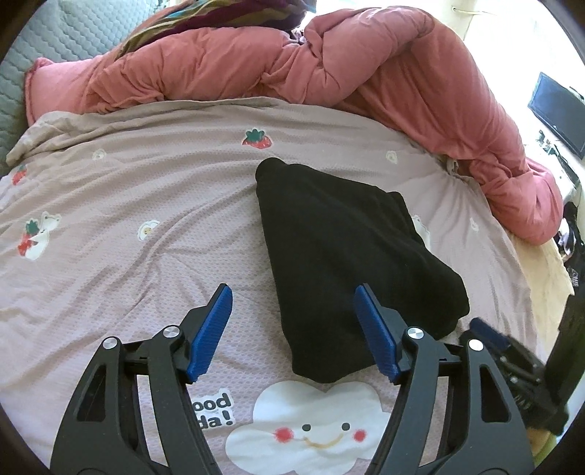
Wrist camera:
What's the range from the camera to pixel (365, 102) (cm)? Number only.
49.5
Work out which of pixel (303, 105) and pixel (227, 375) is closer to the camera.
pixel (227, 375)
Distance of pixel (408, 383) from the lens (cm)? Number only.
4.9
